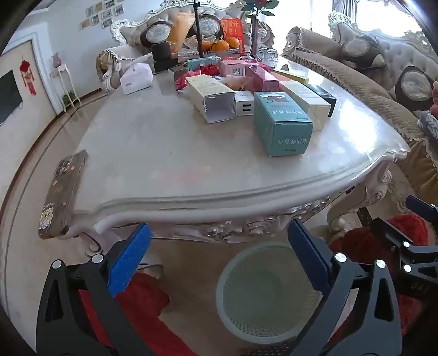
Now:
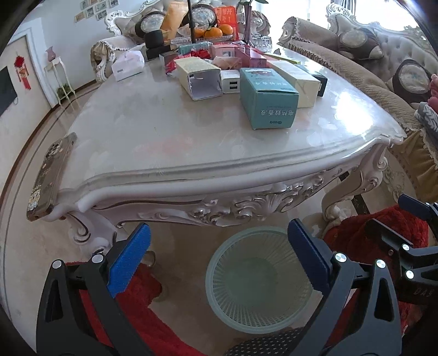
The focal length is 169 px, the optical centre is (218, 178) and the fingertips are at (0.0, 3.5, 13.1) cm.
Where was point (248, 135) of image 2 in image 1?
[263, 163]
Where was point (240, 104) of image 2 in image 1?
[254, 128]
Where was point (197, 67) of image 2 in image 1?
[211, 89]
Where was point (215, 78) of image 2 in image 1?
[230, 101]
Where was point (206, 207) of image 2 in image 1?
[220, 227]
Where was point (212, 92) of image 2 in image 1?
[226, 115]
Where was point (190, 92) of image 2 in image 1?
[205, 115]
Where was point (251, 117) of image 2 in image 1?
[267, 145]
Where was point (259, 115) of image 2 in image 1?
[276, 145]
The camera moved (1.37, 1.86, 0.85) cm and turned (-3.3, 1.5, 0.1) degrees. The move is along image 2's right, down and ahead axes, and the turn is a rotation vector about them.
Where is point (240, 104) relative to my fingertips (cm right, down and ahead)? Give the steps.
Same point in image 1: (254, 128)
Lens distortion: too large to triangulate
Estimated depth: about 21.5 cm
Right of the camera: about 3.0 cm
Down from the camera: about -10.1 cm
Offset = (right, down, depth) - fingertips = (3.0, -10.1, 21.5) - (0.0, 3.5, 13.1) = (3.0, -13.6, 8.4) cm
If I closed now, would that point be between the fingertips? no
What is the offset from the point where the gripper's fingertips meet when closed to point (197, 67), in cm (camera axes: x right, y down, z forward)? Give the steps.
Same point in image 1: (211, 89)
Lens distortion: too large to triangulate
Estimated depth: about 20.4 cm
Right of the camera: about -3.1 cm
Down from the camera: about -16.0 cm
Offset = (right, down, depth) - fingertips = (-3.1, -16.0, 20.4) - (0.0, 3.5, 13.1) = (-3.1, -19.5, 7.3) cm
If I closed now, would that point be between the fingertips? no
